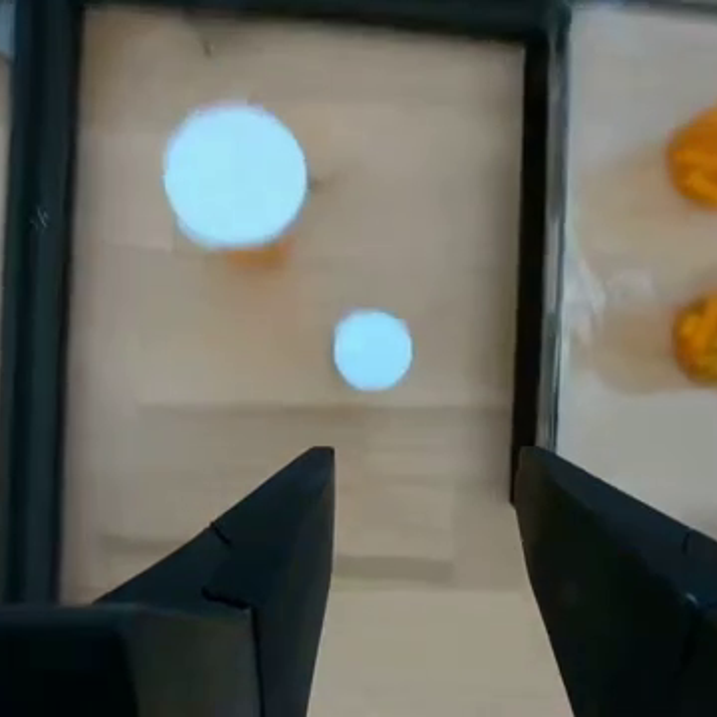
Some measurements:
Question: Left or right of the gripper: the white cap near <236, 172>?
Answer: Left.

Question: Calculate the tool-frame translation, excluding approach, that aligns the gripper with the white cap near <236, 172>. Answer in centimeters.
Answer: 5.3 cm to the left; 4.3 cm up.

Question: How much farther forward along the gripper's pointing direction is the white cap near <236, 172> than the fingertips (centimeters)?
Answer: 11.7 cm.

